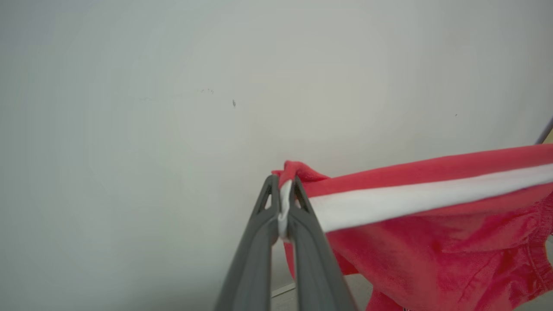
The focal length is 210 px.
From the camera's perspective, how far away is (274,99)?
10.75 inches

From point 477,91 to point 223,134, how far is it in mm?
460

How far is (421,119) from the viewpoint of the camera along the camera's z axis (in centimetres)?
36.8

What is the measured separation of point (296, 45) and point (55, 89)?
25.4 cm

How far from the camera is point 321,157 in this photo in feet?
1.121

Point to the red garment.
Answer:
(432, 242)

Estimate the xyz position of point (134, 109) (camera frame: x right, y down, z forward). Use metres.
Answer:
(-0.153, -0.044, 0.231)

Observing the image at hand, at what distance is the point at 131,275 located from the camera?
1.120ft

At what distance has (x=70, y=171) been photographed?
9.47 inches

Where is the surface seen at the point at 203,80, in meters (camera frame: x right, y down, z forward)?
(-0.080, -0.077, 0.238)

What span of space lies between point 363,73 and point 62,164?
15.29 inches

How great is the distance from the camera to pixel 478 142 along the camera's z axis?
455mm

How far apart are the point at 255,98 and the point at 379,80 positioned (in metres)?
0.184

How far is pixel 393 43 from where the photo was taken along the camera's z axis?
0.284m

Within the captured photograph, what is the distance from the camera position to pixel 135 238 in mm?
310

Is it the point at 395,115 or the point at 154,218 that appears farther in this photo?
the point at 395,115

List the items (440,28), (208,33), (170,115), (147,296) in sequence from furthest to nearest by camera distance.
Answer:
1. (147,296)
2. (440,28)
3. (170,115)
4. (208,33)
